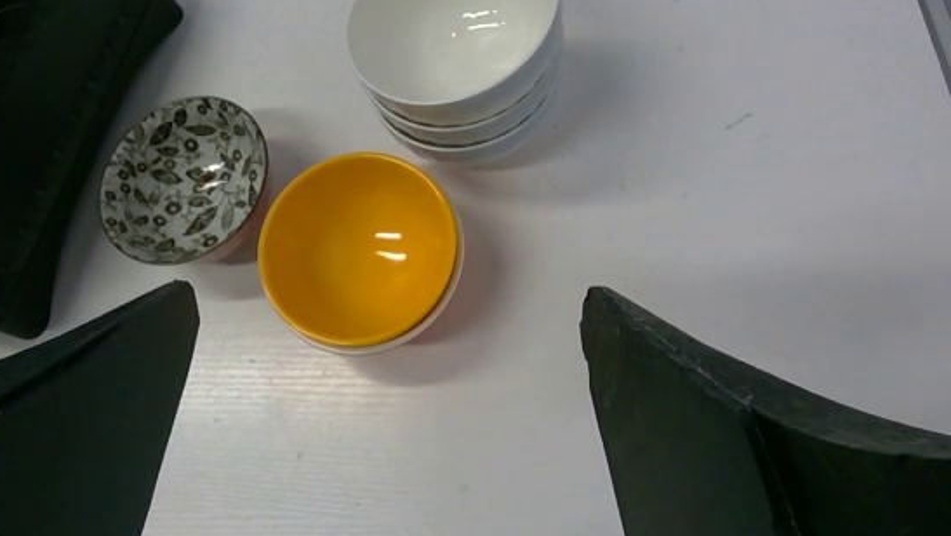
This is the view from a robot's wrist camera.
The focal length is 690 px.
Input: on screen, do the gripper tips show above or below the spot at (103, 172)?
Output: Below
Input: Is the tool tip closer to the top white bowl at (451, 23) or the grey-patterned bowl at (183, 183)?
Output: The top white bowl
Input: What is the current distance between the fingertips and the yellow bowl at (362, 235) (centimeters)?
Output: 26.5 cm
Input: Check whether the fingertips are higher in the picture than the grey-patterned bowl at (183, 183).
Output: No
